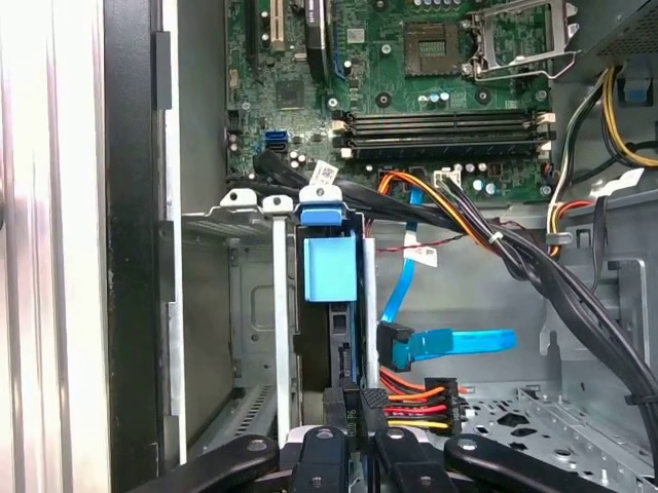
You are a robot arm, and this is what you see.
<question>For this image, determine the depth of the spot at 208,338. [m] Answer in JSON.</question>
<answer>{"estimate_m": 0.26}</answer>
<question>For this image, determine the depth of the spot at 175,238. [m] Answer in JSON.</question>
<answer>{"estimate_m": 0.16}</answer>
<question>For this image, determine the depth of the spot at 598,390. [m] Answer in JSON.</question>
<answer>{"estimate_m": 0.27}</answer>
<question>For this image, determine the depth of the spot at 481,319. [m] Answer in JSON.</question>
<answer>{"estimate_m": 0.32}</answer>
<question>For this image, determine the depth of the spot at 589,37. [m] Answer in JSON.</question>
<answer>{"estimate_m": 0.27}</answer>
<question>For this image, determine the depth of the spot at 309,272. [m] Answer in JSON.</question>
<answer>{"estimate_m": 0.17}</answer>
